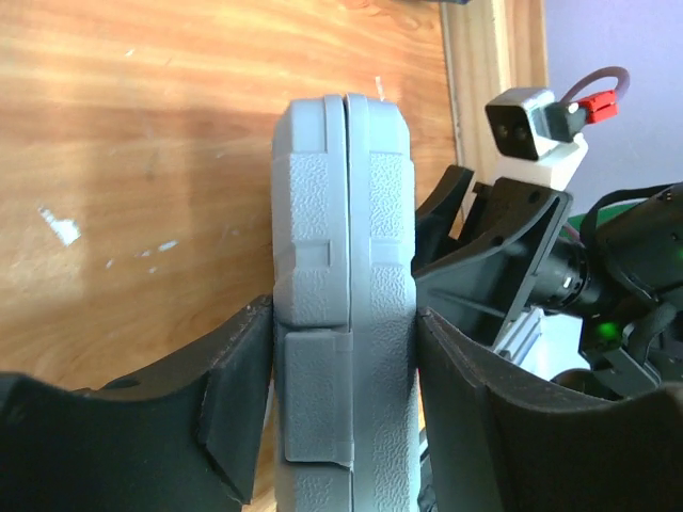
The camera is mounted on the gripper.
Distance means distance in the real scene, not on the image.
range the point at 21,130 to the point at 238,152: 3.7 inches
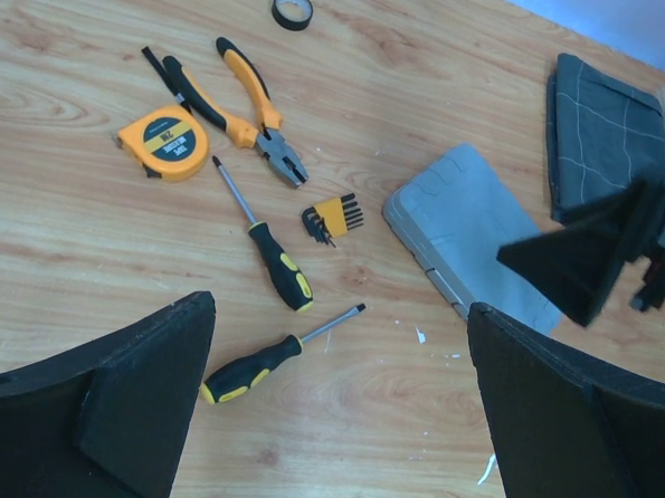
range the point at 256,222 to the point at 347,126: 5.8 inches
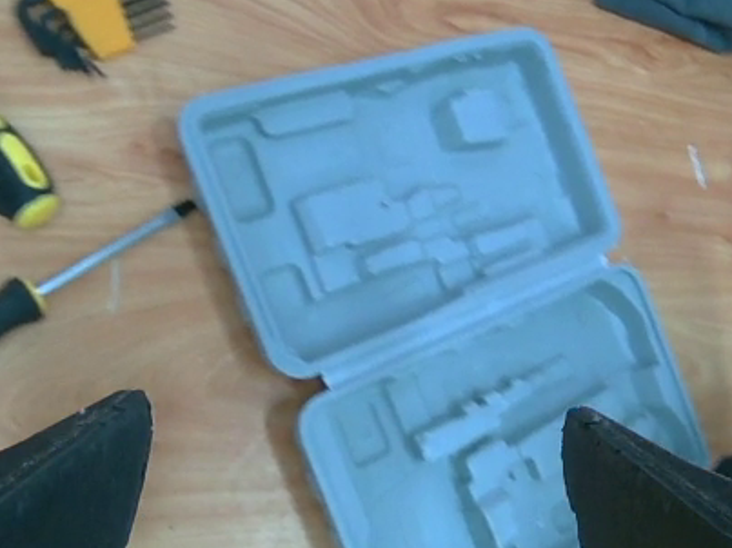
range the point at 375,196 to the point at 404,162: 1.1 inches
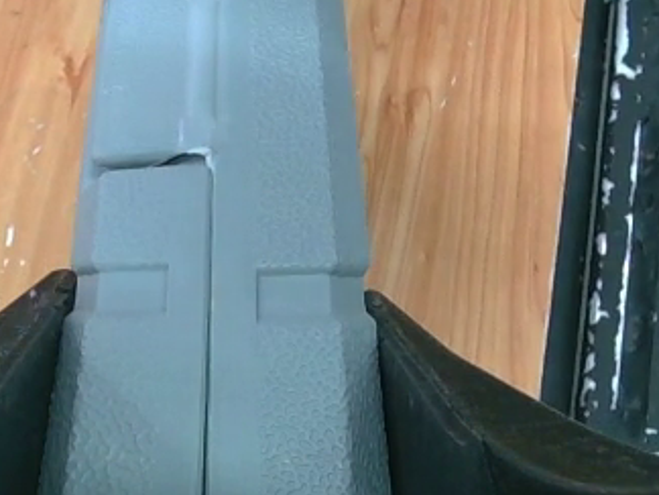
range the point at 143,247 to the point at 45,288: 0.9 inches
